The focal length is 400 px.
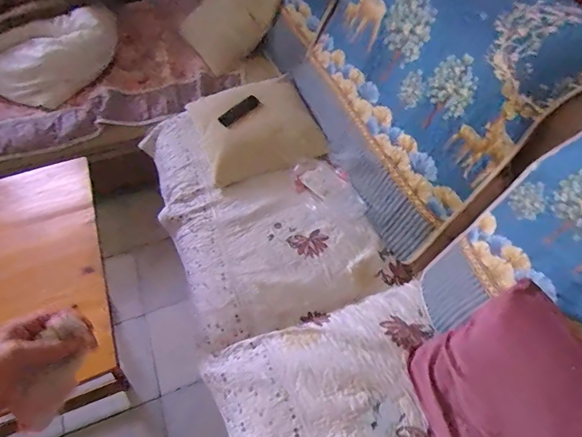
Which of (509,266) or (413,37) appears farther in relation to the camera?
(413,37)

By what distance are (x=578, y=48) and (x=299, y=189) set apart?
0.731 meters

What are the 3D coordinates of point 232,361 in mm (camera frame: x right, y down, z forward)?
(-140, 343, 960)

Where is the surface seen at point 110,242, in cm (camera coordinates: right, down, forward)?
(-68.0, 9.1, 150.3)

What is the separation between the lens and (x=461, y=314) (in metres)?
0.902

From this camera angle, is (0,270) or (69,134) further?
(69,134)

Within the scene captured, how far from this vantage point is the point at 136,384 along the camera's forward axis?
4.045 feet

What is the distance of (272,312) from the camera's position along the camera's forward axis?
1029mm

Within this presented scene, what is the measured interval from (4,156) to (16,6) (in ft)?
1.611

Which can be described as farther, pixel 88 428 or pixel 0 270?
pixel 88 428

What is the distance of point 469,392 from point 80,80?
5.005 feet

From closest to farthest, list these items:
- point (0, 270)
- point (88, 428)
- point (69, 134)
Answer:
point (0, 270) → point (88, 428) → point (69, 134)

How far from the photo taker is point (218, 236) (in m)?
1.119

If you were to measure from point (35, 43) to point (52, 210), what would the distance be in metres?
0.681

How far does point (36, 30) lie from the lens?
130.1 centimetres

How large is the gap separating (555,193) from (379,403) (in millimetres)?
555

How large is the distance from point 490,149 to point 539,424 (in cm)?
54.1

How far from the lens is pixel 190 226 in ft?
3.795

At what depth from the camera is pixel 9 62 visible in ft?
4.529

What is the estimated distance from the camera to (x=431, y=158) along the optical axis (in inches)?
38.34

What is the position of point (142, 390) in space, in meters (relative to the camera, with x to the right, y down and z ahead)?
(-0.460, 0.530, 1.234)

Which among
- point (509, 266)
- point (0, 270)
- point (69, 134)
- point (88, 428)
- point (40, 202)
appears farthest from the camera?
point (69, 134)

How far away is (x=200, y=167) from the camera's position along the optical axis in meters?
1.244
